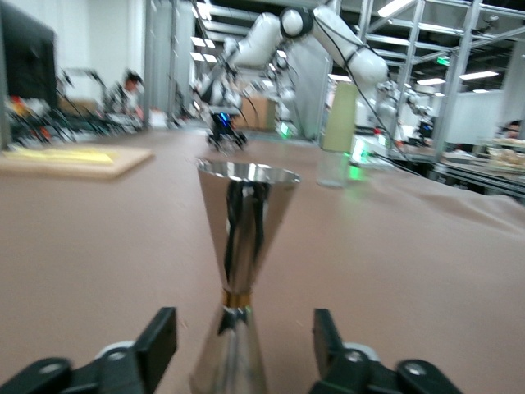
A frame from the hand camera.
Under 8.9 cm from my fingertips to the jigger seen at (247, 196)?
yep
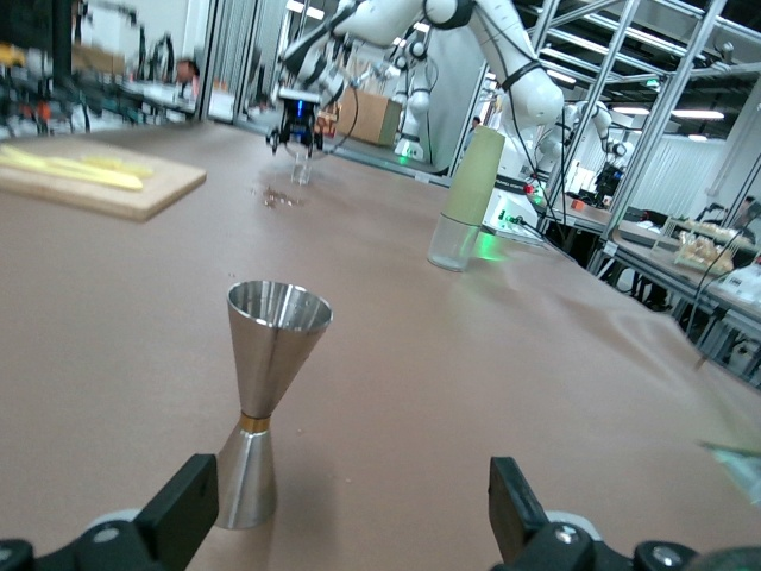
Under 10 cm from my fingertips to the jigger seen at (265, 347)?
yep
